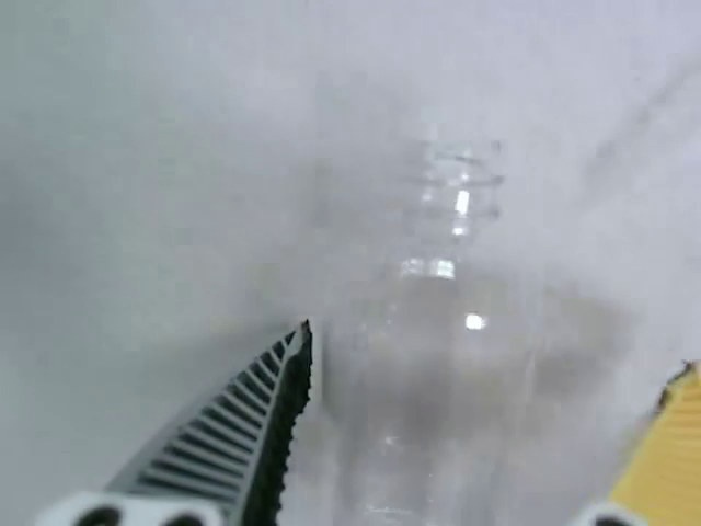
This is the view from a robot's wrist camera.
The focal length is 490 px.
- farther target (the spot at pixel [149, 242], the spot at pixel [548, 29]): The spot at pixel [149, 242].
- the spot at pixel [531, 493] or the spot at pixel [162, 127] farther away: The spot at pixel [531, 493].
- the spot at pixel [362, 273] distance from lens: 12.1 cm.
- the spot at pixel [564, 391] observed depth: 12.6 cm.
